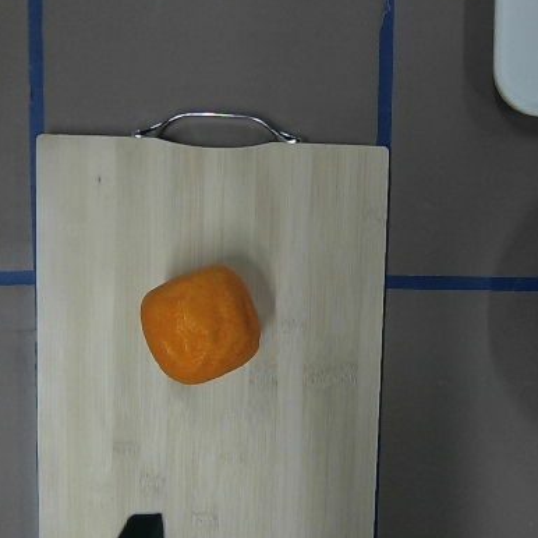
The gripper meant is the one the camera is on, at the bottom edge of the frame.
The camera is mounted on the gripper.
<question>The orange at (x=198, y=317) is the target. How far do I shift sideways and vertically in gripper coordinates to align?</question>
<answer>Left: 8 cm, then up: 2 cm</answer>
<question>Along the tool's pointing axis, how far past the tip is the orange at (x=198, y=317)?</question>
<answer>23 cm</answer>
